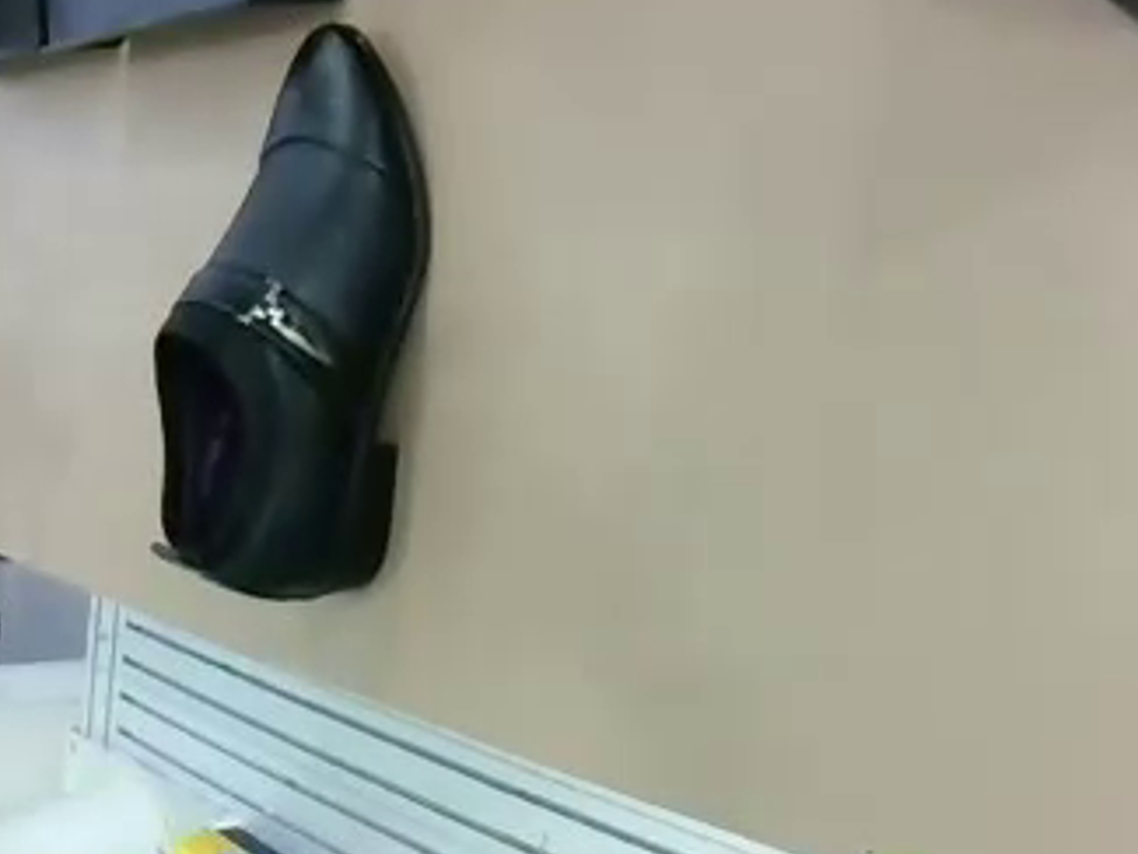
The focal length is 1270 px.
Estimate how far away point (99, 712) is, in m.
1.05
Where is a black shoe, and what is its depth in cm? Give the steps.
Pixel: (278, 348)
Edge pixels: (183, 294), (405, 325)
Span in pixels = √((405 - 183)² + (325 - 294)²) = 224 px
Real span ≈ 10.0 cm
Distance from the camera = focal length × real span / span in pixels = 1270 × 10.0 / 224 = 56.7 cm
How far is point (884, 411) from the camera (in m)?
0.42
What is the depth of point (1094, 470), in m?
0.37
